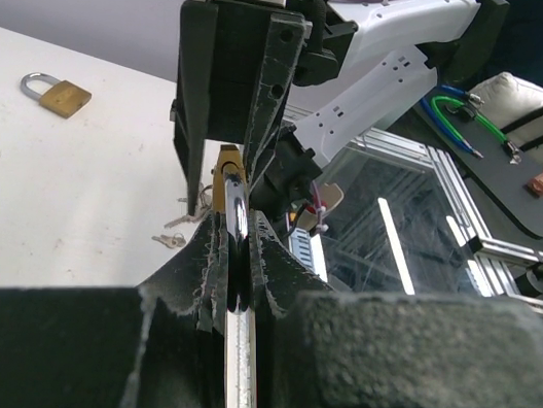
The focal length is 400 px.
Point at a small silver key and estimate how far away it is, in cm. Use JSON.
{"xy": [172, 242], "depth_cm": 55.0}
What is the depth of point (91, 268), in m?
0.48
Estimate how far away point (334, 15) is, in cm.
37.8
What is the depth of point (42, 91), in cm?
64.2
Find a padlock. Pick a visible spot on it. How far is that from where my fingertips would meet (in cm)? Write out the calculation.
Where the fingertips would meet: at (240, 219), depth ≈ 14.9 cm
Padlock: at (65, 99), depth ≈ 63.5 cm
Forward = object depth − fingertip depth = 63.5 − 14.9 = 48.6 cm
Right of the fingertips ≈ -27.6 cm
Down from the fingertips ≈ -12.9 cm
Straight-line distance = √(forward² + right² + down²) = √(48.6² + (-27.6)² + (-12.9)²) = 57.4 cm
